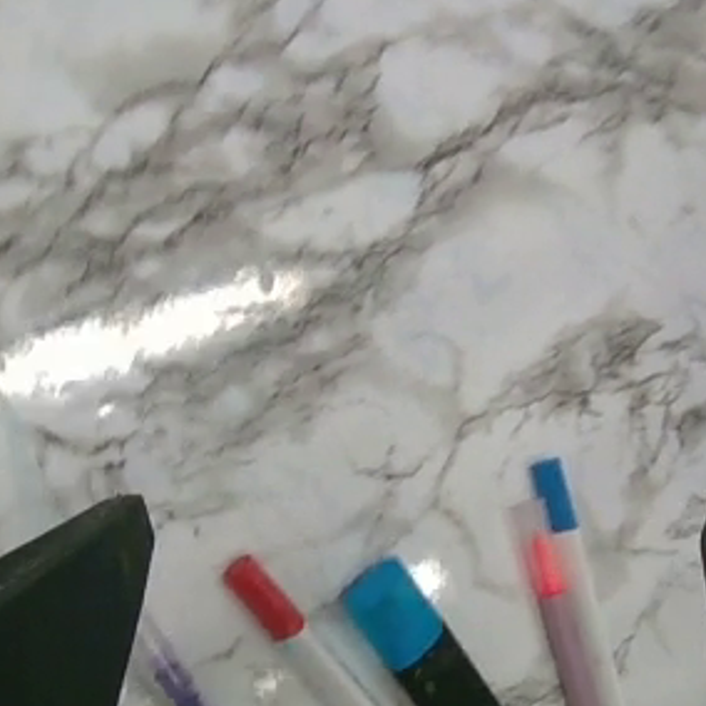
To swap the thin dark navy pen near x=172, y=677 and the light blue cap near x=389, y=602, which way should someone at the camera slide the light blue cap near x=389, y=602, right or left? left
Which side of the frame, right or left, would you cut away to lose the thin dark navy pen near x=172, y=677 while keeping the light blue cap near x=389, y=602? left
